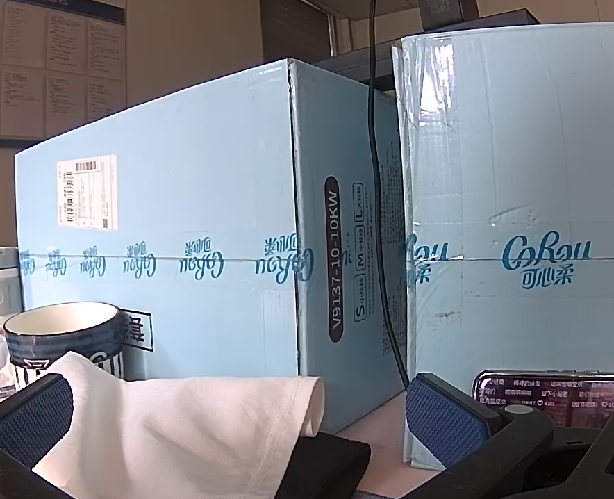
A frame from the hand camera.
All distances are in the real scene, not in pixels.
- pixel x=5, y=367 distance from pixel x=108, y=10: 2.274 metres
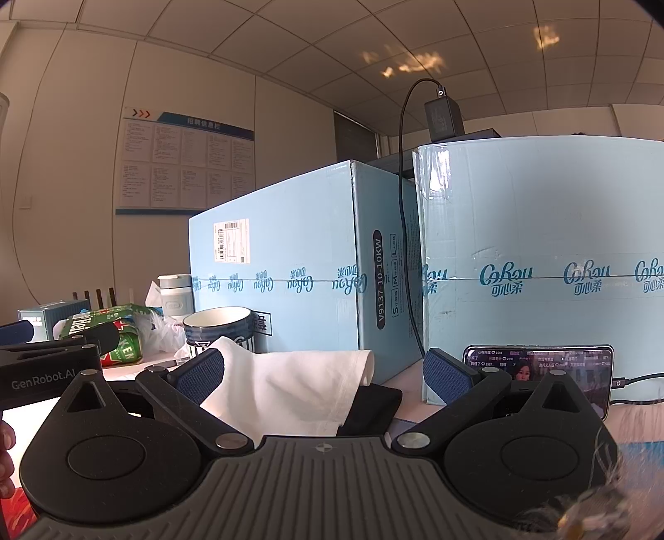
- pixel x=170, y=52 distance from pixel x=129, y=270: 1.705 metres
